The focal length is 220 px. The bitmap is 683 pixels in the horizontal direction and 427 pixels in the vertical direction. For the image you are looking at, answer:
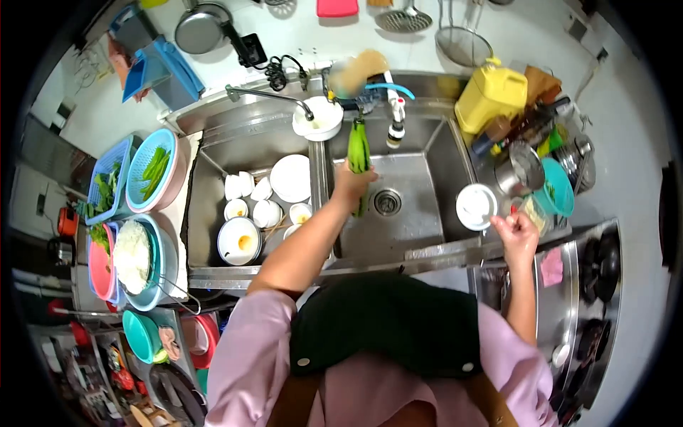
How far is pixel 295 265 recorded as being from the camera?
33.3 centimetres

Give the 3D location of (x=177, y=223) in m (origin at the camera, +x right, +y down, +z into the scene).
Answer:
(-0.580, 0.023, 0.601)

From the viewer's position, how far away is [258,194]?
88.2 centimetres

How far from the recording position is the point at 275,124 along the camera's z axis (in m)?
0.81

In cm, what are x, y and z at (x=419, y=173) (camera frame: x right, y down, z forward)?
(33.3, -19.6, 92.0)

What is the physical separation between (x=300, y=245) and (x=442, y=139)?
2.324 feet

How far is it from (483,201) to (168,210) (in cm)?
93.3

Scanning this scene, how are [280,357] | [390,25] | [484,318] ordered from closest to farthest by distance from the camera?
[280,357], [484,318], [390,25]

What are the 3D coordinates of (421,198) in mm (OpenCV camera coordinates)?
(334, -80, 903)

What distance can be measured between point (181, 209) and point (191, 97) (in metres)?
0.38

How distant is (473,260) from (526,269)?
34.6 cm

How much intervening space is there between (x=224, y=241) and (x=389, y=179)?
29.46 inches

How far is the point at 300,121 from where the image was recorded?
0.63m

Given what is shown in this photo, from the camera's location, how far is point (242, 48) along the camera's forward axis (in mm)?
396

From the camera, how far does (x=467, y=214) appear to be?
1.110ft

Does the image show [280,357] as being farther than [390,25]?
No

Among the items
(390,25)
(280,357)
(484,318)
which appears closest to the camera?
(280,357)

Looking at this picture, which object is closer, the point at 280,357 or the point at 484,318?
the point at 280,357

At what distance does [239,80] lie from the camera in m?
0.54

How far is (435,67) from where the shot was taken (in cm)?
57.0

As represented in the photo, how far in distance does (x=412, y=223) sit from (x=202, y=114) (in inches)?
37.72

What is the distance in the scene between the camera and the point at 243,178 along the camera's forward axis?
0.85m
